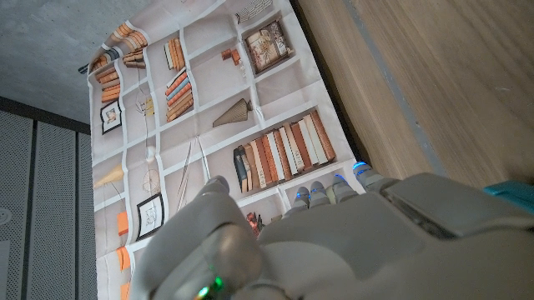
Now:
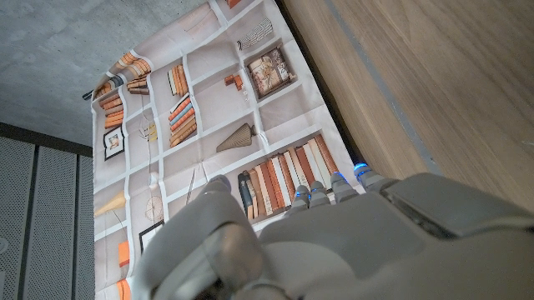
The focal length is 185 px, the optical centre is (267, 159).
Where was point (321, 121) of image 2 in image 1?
[317, 97]
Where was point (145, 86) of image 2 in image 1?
[142, 59]
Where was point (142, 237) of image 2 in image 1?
[139, 208]
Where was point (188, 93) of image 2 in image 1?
[185, 68]
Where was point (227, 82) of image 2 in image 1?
[224, 57]
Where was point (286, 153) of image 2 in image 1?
[281, 129]
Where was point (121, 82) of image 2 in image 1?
[117, 56]
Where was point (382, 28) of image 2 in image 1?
out of view
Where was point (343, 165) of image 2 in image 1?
[337, 141]
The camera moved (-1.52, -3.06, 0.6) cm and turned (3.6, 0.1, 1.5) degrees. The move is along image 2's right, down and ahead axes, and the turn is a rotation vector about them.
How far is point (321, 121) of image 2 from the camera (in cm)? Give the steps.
In image 1: (317, 97)
Lens distortion: small, but non-square pixels can throw off triangulation
Depth ≈ 48.6 cm
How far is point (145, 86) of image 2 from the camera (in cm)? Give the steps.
In image 1: (142, 59)
Lens distortion: small, but non-square pixels can throw off triangulation
Depth ≈ 72.7 cm
